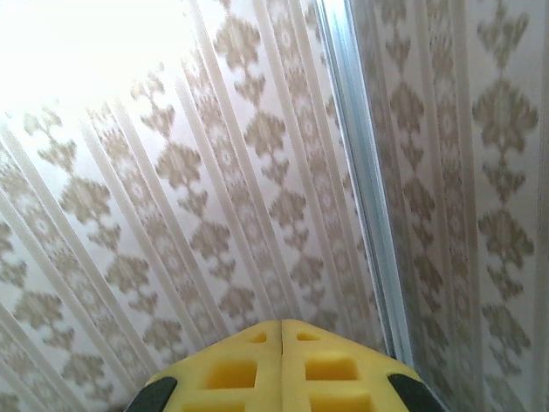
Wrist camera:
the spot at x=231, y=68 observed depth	48.9 cm
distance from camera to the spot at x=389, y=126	49.1 cm
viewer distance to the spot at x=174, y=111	48.7 cm
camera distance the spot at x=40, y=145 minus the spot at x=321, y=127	-10.6 cm
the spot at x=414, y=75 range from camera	40.2 cm
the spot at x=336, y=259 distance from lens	65.4 cm
